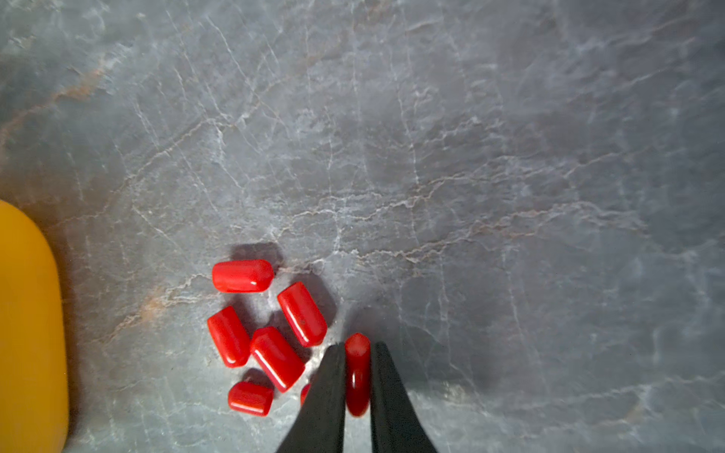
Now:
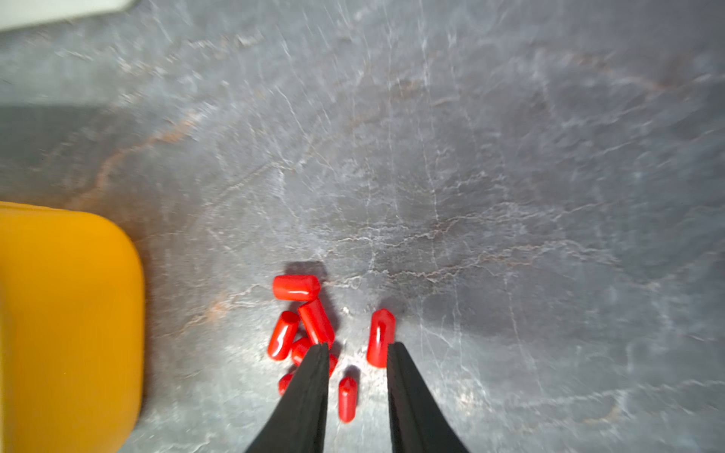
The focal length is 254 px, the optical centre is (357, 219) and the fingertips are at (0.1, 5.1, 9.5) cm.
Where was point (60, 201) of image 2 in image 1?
out of view
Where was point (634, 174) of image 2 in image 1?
[670, 110]
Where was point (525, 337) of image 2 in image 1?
[528, 326]
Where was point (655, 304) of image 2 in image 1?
[690, 277]
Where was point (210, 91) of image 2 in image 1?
[123, 27]
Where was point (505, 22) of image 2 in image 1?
out of view
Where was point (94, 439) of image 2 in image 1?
out of view
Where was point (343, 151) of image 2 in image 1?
[295, 100]
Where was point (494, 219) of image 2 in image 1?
[490, 179]
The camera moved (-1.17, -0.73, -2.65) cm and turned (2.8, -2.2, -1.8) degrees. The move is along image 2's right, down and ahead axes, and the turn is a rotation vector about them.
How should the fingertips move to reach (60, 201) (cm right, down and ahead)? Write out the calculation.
In image 1: out of view, so can't triangulate
Depth by eye ≈ 17.3 cm
Right of the camera = (x − centre x) × depth / focal length = (60 − 357) × 17.3 / 254 = -20.2 cm
Down from the camera = (y − centre y) × depth / focal length = (201 − 219) × 17.3 / 254 = -1.2 cm
Offset = (right, down, depth) − fingertips = (-20.2, -1.2, 17.3) − (0.1, 5.1, 9.5) = (-20.3, -6.3, 7.8) cm
Between the fingers? no
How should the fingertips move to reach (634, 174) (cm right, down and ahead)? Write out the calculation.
In image 1: (670, 110)
Lens distortion: small
With the camera's turn undone = (670, 110) rotated by (-2.8, 2.2, 1.8) degrees = (693, 130)
Parallax in x = 693 − 634 = 59 px
Pixels from centre = 693 − 357 = 336 px
Depth = (focal length × move right − pixels from centre × move ahead) / parallax = (254 × (-1.17) − 336 × (-2.65)) / 59 = (-297.18 − (-890.4)) / 59 = 593.22 / 59 = 10.1 cm
Right of the camera = (x − centre x) × depth / focal length = (634 − 357) × 10.1 / 254 = 11.0 cm
Down from the camera = (y − centre y) × depth / focal length = (174 − 219) × 10.1 / 254 = -1.8 cm
Offset = (right, down, depth) − fingertips = (11.0, -1.8, 10.1) − (0.1, 5.1, 9.5) = (10.9, -6.9, 0.6) cm
Between the fingers? no
